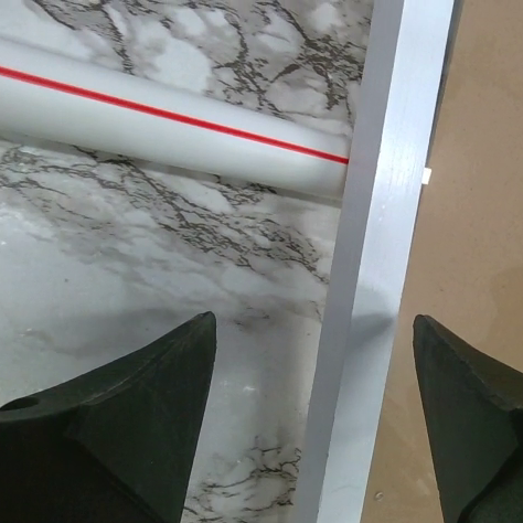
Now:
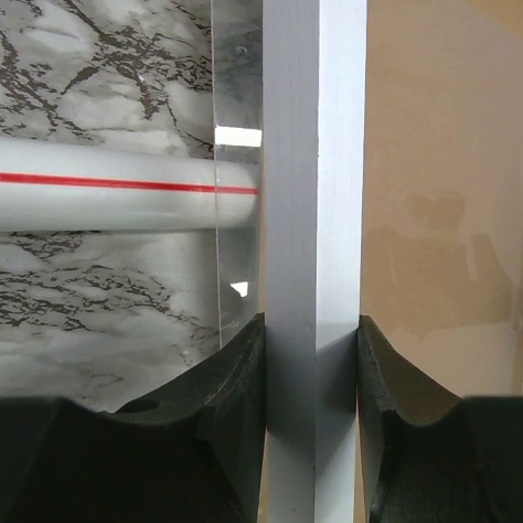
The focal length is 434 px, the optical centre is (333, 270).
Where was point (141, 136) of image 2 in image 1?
[321, 122]
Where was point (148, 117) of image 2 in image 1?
[329, 108]
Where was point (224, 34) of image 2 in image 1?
hidden
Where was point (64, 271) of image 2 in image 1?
[245, 219]
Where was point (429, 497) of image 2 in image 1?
on the gripper
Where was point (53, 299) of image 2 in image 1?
[233, 238]
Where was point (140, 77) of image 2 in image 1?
[329, 75]
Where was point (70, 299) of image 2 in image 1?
[244, 241]
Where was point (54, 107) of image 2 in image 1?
[264, 92]
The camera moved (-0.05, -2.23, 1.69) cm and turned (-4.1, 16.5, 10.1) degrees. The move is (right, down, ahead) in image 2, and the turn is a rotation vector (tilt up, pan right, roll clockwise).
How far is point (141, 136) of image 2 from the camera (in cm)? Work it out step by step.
Same point in image 1: (321, 122)
Lens distortion: small
With the camera's turn undone = (321, 122) rotated by (4.1, -16.5, -10.1) degrees = (158, 92)
Parallax in y = 92 − 136 = -44 px
Pixels from centre = 92 − 270 = -178 px
Depth = (focal length × move down − pixels from centre × move ahead) ÷ parallax = (434 × (-2.23) − (-178) × 1.69) ÷ (-44) = (-967.82 − (-300.82)) ÷ (-44) = -667 ÷ (-44) = 15.2 cm
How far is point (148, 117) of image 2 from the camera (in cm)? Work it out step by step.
Same point in image 1: (329, 108)
Lens distortion: small
With the camera's turn undone = (329, 108) rotated by (4.1, -16.5, -10.1) degrees = (164, 76)
Parallax in y = 76 − 117 = -41 px
Pixels from centre = 76 − 270 = -194 px
Depth = (focal length × move down − pixels from centre × move ahead) ÷ parallax = (434 × (-2.23) − (-194) × 1.69) ÷ (-41) = (-967.82 − (-327.86)) ÷ (-41) = -639.96 ÷ (-41) = 15.6 cm
